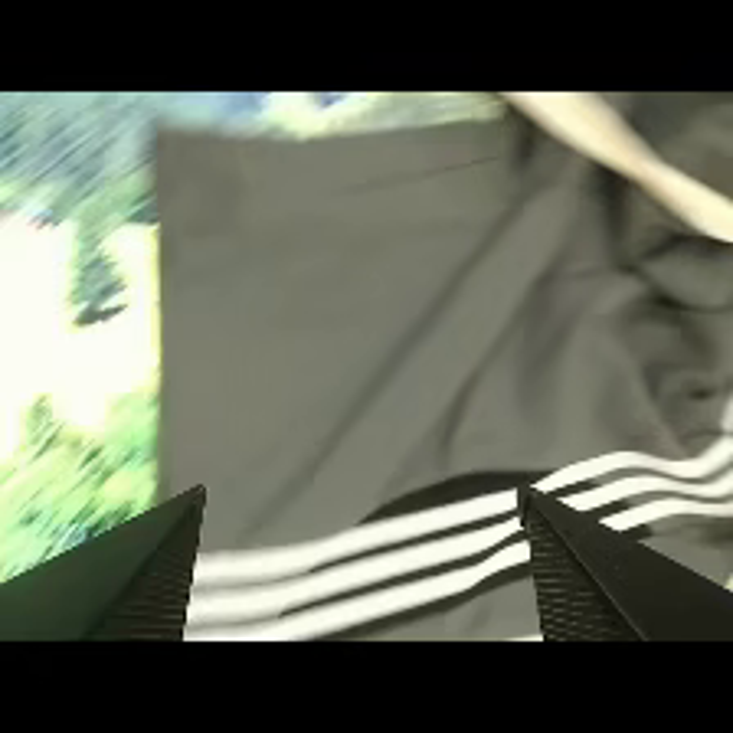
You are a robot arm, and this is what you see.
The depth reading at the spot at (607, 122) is 42.4 centimeters.
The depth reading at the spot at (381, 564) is 42.5 centimeters.
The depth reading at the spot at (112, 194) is 39.6 centimeters.
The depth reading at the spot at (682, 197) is 45.4 centimeters.
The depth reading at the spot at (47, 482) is 37.8 centimeters.
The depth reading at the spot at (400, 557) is 42.9 centimeters.
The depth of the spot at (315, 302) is 42.2 centimeters.
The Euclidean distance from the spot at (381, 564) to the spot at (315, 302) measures 14.6 centimeters.
